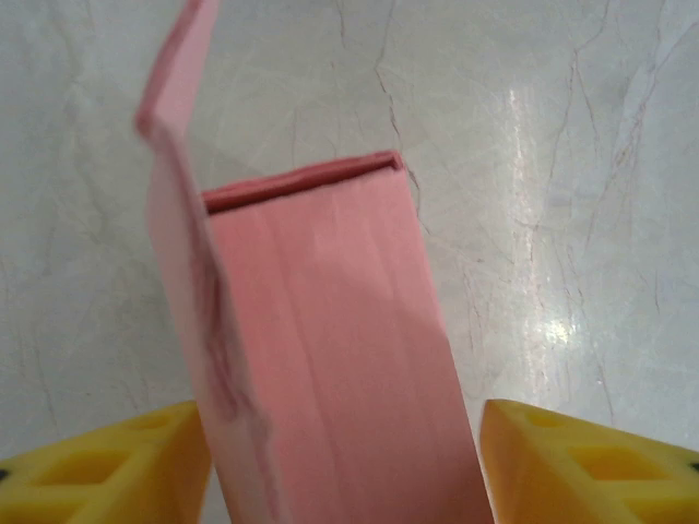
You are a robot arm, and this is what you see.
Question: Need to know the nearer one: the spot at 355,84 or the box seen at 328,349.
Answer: The box seen at 328,349, I think.

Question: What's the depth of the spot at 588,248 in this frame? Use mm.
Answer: It's roughly 181 mm from the lens.

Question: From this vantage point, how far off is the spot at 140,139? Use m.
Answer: Looks like 0.166 m.

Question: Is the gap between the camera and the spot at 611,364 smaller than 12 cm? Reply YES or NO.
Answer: NO.

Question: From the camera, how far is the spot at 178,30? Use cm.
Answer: Looks like 16.7 cm.

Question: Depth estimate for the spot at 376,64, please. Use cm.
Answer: Close to 17.4 cm.

